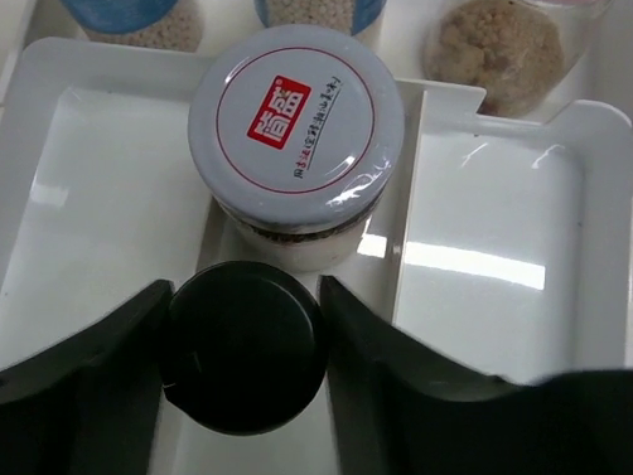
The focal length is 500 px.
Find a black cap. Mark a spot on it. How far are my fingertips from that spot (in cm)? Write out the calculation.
Where the fingertips would meet: pixel (245, 289), depth ≈ 14.9 cm
Black cap: pixel (243, 337), depth ≈ 11.4 cm
Forward = object depth − fingertip depth = 11.4 − 14.9 = -3.5 cm
Right of the fingertips ≈ 0.1 cm
Down from the fingertips ≈ 0.6 cm
Total distance = √(forward² + right² + down²) = √((-3.5)² + 0.1² + 0.6²) = 3.6 cm
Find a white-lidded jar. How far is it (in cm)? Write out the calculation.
Pixel: (298, 126)
Edge pixels: (195, 93), (385, 185)
Size in the image = √((385 − 195)² + (185 − 93)²) = 211 px
Physical size ≈ 6.0 cm
Depth = focal length × physical size ÷ size in the image = 500 × 6.0 ÷ 211 = 14.2 cm
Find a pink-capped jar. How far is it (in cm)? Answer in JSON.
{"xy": [525, 6], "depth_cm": 16.8}
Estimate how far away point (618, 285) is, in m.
0.182
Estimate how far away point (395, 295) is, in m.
0.205
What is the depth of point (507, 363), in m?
0.207
